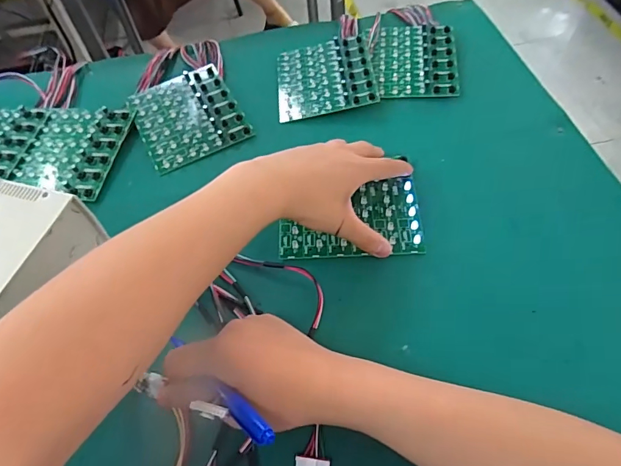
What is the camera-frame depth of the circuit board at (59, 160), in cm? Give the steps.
Edges: (0, 141), (123, 141)
True span across the line of sight ≈ 14.4 cm
Span in pixels = 123 − 0 = 123 px
Focal length ≈ 440 px
Depth = focal length × true span ÷ span in pixels = 440 × 14.4 ÷ 123 = 51.5 cm
